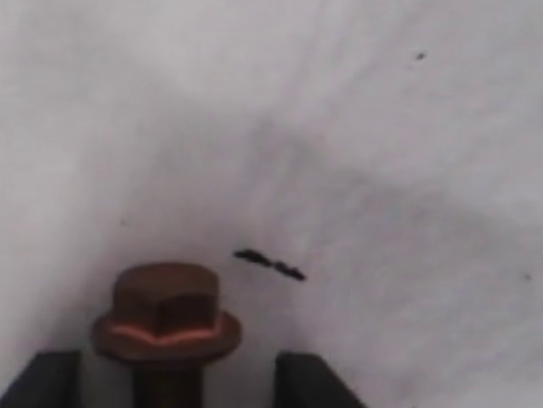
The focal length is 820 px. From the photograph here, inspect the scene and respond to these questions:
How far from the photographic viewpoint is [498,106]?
0.374 ft

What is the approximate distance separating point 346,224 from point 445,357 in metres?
0.02

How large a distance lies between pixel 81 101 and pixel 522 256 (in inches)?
2.47

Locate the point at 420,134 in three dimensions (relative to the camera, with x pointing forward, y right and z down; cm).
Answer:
(11.3, 2.0, -0.9)

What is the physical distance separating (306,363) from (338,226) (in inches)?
0.74

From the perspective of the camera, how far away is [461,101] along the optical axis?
114 millimetres

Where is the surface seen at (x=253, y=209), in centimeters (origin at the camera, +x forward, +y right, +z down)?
(11.3, -0.3, 0.1)

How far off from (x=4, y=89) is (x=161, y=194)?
26 mm

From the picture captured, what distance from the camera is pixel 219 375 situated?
0.391 feet

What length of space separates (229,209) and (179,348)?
0.02 metres

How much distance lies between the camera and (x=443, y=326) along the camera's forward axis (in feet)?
0.38

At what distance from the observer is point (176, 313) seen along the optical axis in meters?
0.11

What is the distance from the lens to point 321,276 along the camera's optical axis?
115 mm

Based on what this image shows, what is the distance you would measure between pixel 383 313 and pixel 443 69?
0.03 m

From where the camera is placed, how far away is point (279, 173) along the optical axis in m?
0.11

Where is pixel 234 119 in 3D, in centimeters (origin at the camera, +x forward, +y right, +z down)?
(11.2, -0.5, -1.1)

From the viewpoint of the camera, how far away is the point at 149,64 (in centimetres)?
11.0

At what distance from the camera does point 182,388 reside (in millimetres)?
112
